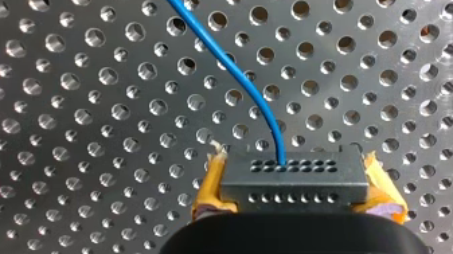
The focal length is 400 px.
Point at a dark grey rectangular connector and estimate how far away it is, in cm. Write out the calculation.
Location: (320, 184)
Edges: (221, 185), (365, 178)
Span in pixels = sqrt((365 - 221)^2 + (185 - 178)^2) = 144 px
Actual span: about 4.1 cm
Depth = focal length * actual span / span in pixels = 400 * 4.1 / 144 = 11.4 cm
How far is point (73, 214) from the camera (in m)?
0.242
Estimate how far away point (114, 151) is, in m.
0.224
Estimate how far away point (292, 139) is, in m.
0.222
